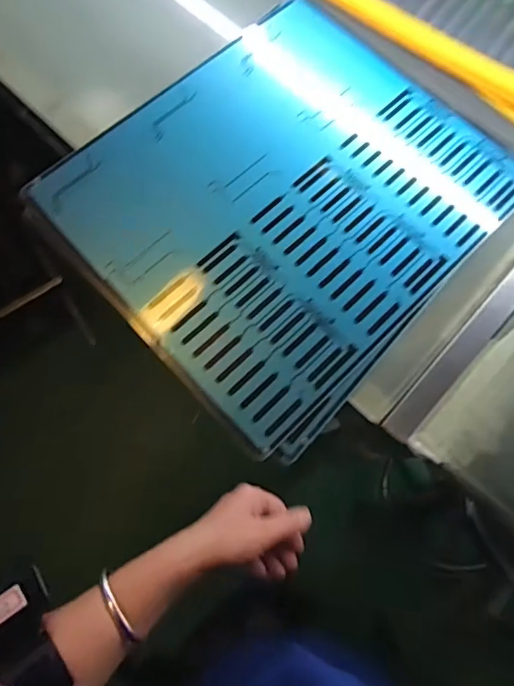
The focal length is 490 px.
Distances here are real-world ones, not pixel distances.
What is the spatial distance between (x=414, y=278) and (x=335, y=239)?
103mm

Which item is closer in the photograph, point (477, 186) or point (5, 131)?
point (477, 186)

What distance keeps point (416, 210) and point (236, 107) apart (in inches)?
10.67

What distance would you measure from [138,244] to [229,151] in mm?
171

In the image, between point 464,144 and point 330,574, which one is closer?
point 464,144

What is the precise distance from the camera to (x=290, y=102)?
631 mm

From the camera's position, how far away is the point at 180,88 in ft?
2.104

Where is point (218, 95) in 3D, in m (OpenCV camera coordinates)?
(-0.052, -0.338, 0.630)

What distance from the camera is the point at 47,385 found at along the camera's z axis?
4.459ft

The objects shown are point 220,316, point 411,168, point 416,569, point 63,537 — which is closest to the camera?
point 220,316

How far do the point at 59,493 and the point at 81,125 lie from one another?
3.564 feet

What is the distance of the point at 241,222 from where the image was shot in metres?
0.586

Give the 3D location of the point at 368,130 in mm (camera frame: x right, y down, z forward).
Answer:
(148, -285, 626)

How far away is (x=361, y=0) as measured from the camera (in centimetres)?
68.9

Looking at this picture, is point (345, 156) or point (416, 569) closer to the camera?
point (345, 156)

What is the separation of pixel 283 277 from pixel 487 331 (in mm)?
243

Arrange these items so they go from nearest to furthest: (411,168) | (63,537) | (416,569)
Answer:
(411,168), (416,569), (63,537)

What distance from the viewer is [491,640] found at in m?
1.132

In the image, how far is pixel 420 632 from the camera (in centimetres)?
118.8

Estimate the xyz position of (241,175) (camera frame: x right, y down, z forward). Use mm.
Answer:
(-19, -215, 600)

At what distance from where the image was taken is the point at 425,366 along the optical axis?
22.07 inches

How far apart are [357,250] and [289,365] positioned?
16.3cm

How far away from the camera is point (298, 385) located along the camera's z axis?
541mm
